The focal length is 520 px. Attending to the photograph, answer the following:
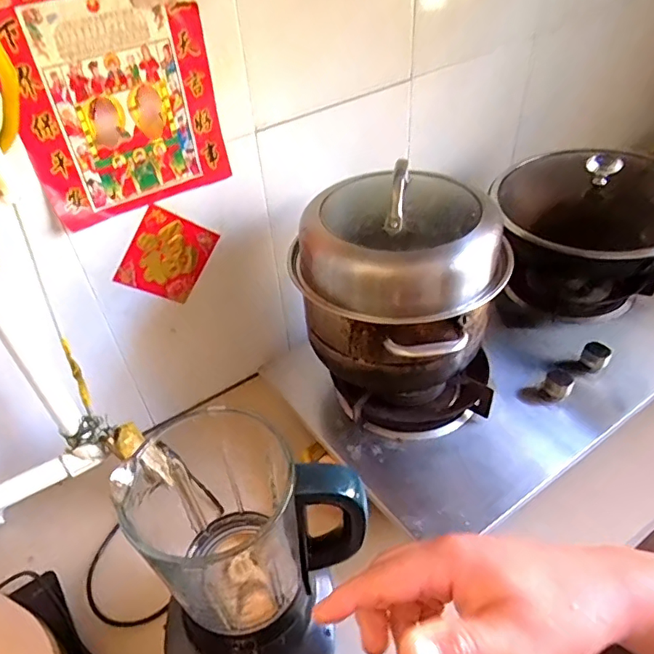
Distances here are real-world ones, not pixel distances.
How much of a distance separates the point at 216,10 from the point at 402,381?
52.8cm

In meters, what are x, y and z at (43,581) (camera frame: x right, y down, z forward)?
(-0.365, 0.328, 0.628)

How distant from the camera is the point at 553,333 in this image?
0.957m

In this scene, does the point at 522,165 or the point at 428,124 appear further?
the point at 428,124

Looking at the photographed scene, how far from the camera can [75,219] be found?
66.2 cm

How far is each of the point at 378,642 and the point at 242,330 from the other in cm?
66.0

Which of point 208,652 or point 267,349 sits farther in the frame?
point 267,349

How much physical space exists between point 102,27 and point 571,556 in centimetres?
67.5

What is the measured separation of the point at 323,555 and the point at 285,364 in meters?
0.543

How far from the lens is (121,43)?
60.4 cm

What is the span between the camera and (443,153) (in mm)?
1325

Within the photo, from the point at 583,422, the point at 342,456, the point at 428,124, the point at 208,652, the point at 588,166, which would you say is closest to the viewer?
the point at 208,652

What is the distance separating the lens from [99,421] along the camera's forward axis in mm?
695

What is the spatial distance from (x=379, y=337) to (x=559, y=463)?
603 mm

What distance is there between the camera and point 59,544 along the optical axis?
29.70 inches

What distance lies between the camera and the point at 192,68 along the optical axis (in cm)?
66.6

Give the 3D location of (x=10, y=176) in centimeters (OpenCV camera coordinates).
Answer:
(-37.1, -17.5, 59.1)

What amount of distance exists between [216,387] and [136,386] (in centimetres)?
15.1

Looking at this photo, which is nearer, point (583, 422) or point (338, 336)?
point (338, 336)

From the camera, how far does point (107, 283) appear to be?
0.736 meters

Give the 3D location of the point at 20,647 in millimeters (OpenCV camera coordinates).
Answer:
(-318, 334, 502)

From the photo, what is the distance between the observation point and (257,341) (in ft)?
3.143

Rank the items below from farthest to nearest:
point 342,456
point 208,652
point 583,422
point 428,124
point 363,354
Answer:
point 428,124
point 583,422
point 342,456
point 363,354
point 208,652
